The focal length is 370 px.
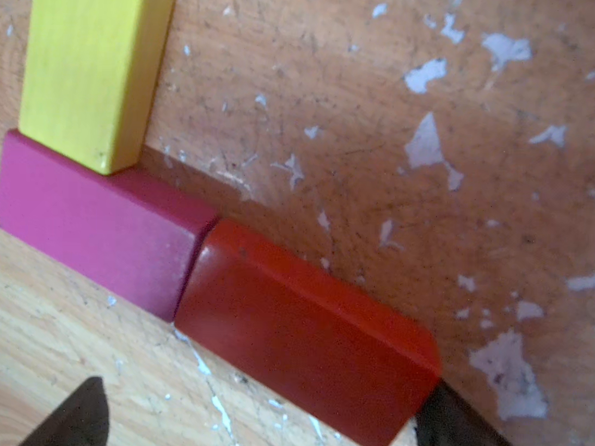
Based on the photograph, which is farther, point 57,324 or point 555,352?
point 57,324

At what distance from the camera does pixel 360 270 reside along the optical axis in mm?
99

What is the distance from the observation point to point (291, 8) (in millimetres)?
82

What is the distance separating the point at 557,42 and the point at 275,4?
0.195 feet

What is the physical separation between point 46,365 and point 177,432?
5.5 centimetres

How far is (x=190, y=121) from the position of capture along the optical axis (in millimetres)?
95

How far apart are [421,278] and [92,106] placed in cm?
9.1

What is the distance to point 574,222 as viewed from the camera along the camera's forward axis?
3.41 inches

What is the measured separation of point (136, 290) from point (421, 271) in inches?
2.89

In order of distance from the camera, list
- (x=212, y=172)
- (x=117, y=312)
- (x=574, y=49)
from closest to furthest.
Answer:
(x=574, y=49), (x=212, y=172), (x=117, y=312)

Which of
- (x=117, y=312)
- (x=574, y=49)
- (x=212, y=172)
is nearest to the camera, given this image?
(x=574, y=49)

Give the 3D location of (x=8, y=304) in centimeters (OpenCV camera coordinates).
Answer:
(-10.7, 2.8, 12.9)

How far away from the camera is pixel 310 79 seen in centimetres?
8.7

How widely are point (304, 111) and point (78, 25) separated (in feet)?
0.187

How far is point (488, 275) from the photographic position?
9.3 cm

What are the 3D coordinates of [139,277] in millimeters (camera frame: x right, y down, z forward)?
(-42, 13, 94)

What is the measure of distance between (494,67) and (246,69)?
0.181ft

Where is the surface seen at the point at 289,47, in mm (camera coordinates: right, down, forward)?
(-2, -40, 85)

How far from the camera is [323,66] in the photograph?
0.280ft

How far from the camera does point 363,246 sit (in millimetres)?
97

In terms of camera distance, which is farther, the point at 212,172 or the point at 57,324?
the point at 57,324

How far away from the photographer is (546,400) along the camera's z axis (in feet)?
0.331
